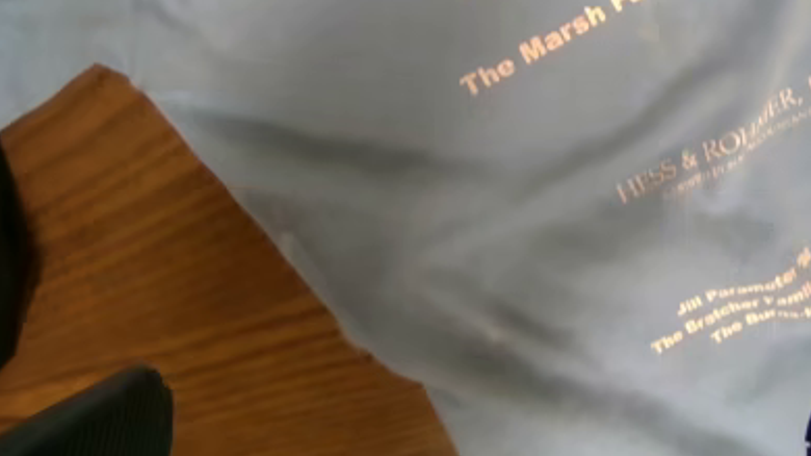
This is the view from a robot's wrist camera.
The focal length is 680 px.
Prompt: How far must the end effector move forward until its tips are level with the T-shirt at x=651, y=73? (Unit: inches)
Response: 5.8 inches

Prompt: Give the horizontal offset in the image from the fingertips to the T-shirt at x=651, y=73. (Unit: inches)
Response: right: 2.1 inches

